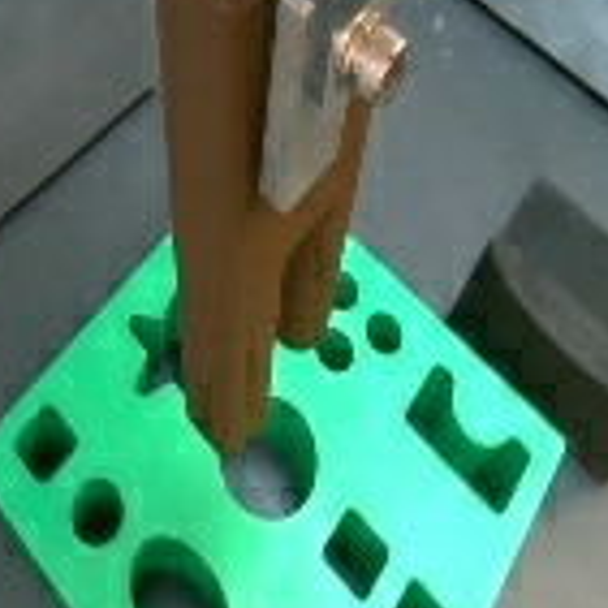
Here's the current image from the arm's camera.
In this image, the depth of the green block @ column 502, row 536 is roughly 37 centimetres.
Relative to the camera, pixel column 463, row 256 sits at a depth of 51 centimetres.
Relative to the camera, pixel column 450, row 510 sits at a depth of 37 centimetres.
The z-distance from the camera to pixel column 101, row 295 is 44 centimetres.
